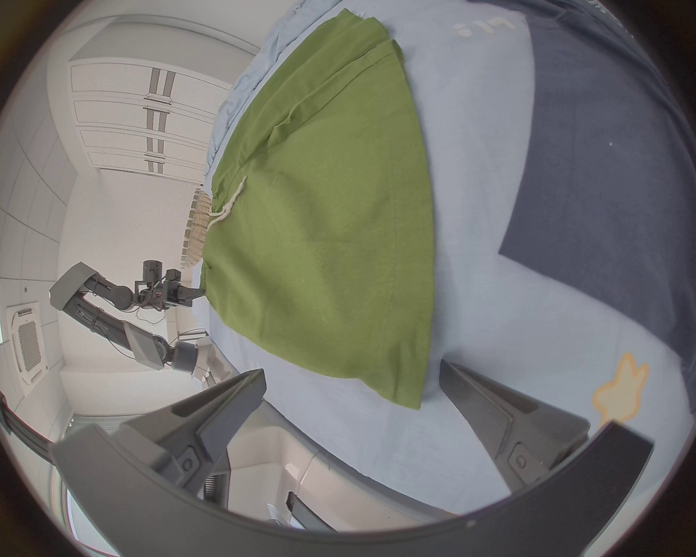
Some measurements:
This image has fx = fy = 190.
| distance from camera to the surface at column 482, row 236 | 2.9 inches. |
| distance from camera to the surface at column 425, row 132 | 3.5 inches. |
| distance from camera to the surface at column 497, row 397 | 1.9 inches. |
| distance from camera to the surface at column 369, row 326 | 4.2 inches. |
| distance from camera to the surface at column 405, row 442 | 3.6 inches. |
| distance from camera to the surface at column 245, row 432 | 6.6 inches. |
